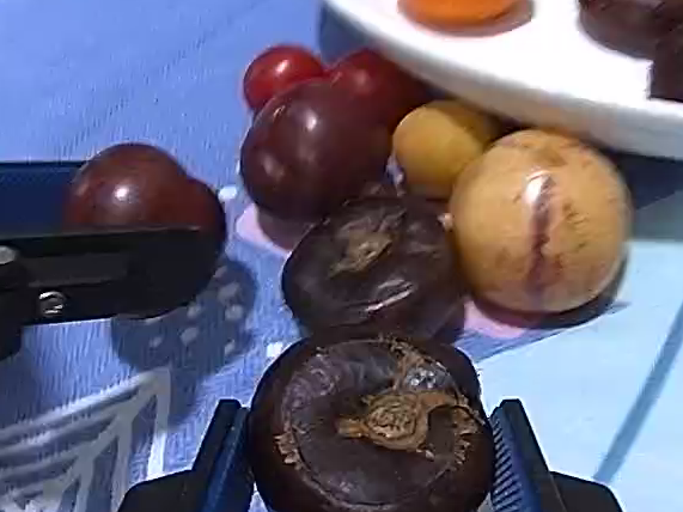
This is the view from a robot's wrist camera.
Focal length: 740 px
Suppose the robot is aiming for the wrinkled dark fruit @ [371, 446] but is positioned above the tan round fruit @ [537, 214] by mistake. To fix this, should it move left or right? Left.
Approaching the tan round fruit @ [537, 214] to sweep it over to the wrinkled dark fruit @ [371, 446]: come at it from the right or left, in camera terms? Right.
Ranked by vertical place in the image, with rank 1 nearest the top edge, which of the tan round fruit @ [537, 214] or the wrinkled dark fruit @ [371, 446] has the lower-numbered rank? The tan round fruit.
